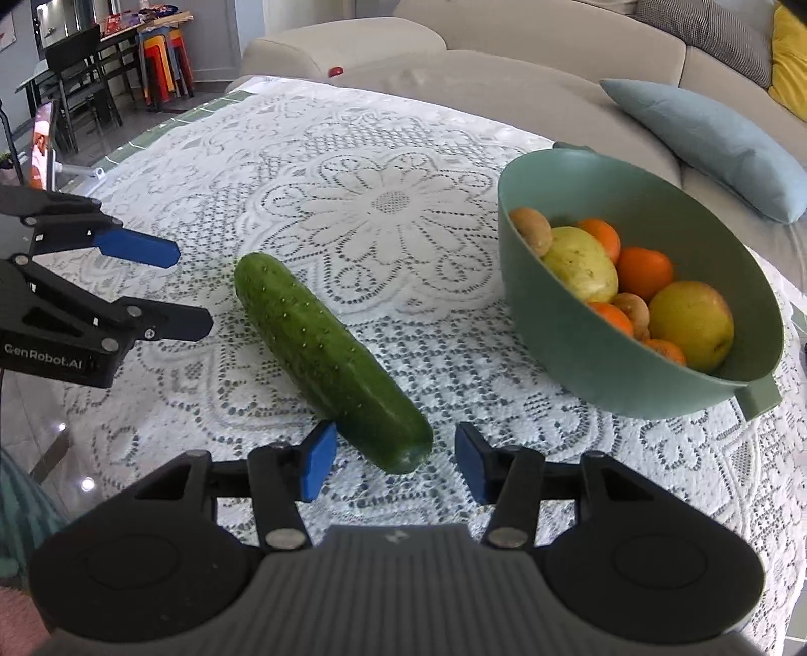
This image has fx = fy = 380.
Q1. Set the gripper width for the cucumber: how wide is it? Give it in cm.
A1. about 3.3 cm

Q2. How much distance separates the camera from the yellow-green apple? Give it in cm.
A2. about 17.0 cm

Q3. Which of these two is further from the camera: the paler yellow fruit, the green bowl?
A3. the paler yellow fruit

